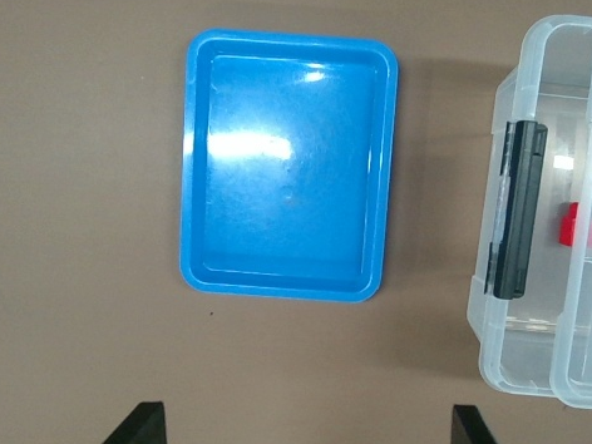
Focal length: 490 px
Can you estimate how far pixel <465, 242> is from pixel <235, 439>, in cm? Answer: ~42.8 centimeters
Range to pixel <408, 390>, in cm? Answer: ~66.2 centimeters
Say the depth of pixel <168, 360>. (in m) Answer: ~0.686 meters
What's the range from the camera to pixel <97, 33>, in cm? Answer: ~66.0 centimeters
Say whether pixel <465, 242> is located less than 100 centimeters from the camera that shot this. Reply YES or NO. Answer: YES
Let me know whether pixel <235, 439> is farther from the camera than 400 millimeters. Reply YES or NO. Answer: YES
